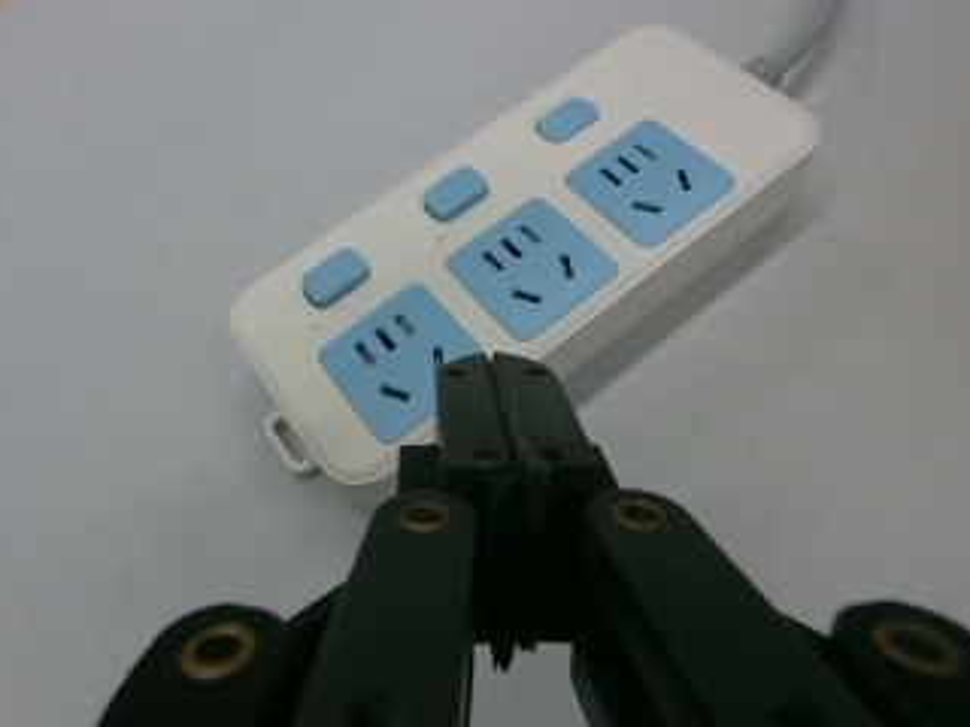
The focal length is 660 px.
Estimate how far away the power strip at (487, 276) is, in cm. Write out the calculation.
Real span: about 17.9 cm
Endpoints: (265, 426), (768, 88)
Apparent span = sqrt((768 - 265)^2 + (426 - 88)^2) = 606 px
Depth = focal length * real span / apparent span = 660 * 17.9 / 606 = 19.5 cm
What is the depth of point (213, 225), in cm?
23.8
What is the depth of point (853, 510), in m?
0.17
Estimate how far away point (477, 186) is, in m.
0.19
